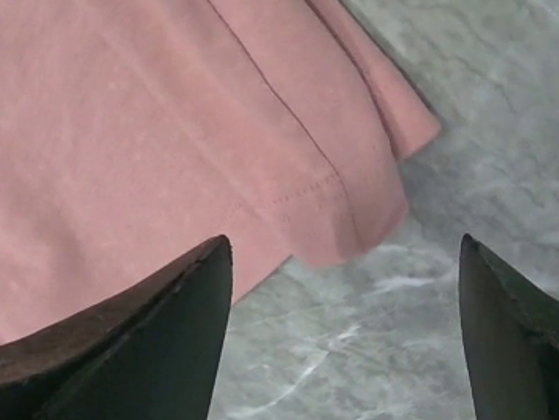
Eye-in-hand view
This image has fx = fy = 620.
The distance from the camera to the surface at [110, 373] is 0.086 metres.
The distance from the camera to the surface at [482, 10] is 0.165 metres.
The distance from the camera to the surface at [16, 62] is 0.211 metres.
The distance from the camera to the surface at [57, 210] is 0.243 metres.
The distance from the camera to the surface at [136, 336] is 0.095 metres.
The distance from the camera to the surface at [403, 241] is 0.216 metres.
